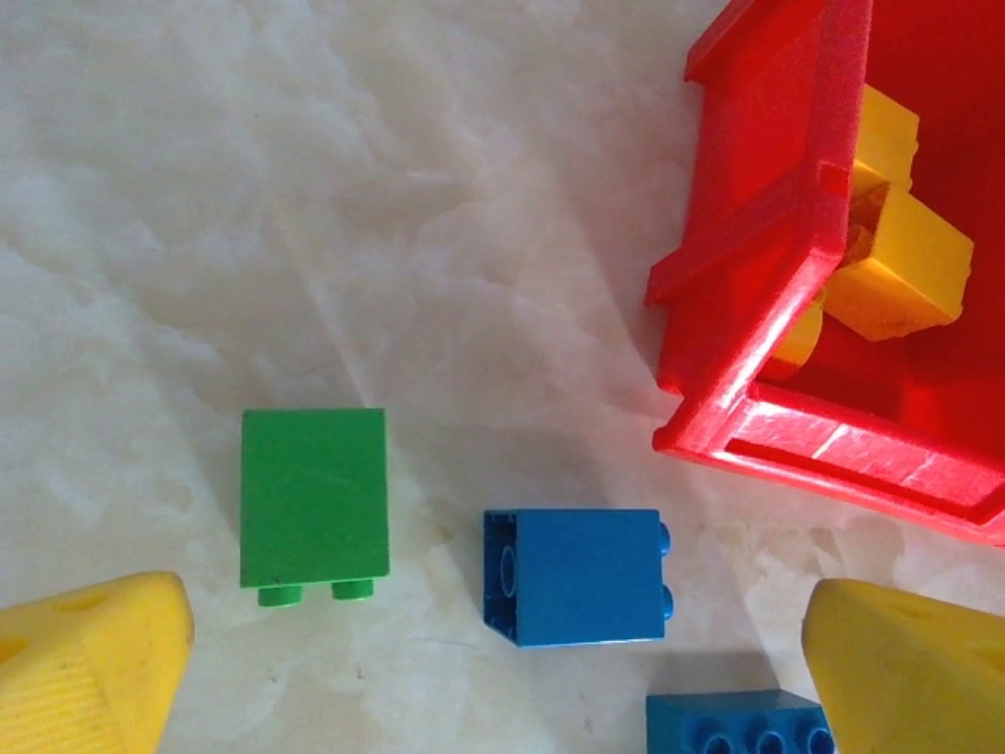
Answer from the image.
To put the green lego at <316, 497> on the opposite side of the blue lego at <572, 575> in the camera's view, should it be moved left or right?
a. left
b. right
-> b
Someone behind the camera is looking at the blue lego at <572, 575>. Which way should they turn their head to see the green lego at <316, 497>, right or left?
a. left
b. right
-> a
